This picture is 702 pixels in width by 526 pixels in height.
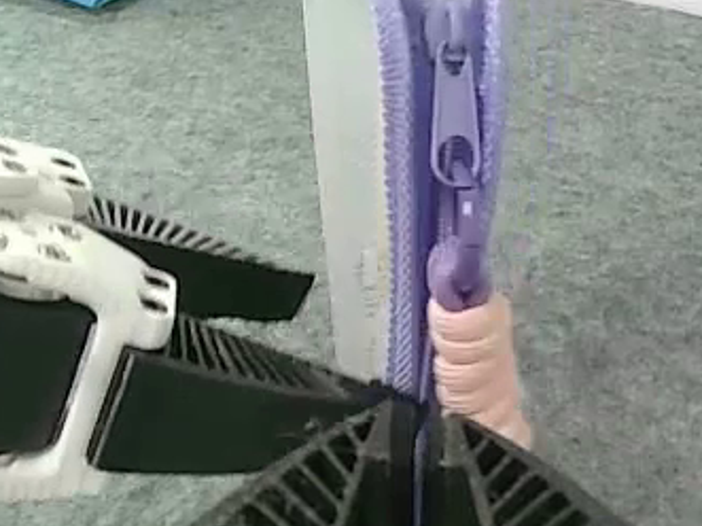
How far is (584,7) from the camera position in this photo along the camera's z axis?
55.5 centimetres

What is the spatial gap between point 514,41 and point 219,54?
0.545ft

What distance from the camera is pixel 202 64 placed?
1.804 feet

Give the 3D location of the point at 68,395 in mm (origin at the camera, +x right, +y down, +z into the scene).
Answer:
(-54, 26, 197)

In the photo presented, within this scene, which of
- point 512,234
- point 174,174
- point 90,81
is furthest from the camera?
point 90,81

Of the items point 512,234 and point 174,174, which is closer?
point 512,234

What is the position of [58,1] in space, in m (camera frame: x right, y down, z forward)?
(-0.176, -0.160, 0.619)

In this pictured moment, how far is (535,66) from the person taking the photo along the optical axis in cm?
51.5

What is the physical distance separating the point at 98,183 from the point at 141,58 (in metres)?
0.110

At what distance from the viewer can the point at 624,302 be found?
382 mm

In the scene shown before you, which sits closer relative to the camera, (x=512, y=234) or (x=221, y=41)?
(x=512, y=234)

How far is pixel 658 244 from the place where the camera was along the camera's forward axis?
1.325 ft

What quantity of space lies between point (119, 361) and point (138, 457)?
2.1 cm

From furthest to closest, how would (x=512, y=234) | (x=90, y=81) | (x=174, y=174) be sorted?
(x=90, y=81) → (x=174, y=174) → (x=512, y=234)

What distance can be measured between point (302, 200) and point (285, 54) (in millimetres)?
130

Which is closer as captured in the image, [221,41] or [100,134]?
[100,134]

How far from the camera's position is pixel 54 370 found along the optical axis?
19.6 centimetres

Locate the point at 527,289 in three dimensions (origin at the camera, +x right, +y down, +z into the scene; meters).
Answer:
(0.073, 0.011, 0.395)

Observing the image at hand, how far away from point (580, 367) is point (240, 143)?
0.717ft

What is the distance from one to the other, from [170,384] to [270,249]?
23.4 cm

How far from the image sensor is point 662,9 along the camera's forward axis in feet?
1.786

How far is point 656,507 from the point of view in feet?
1.028

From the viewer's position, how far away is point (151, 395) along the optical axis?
0.200 metres
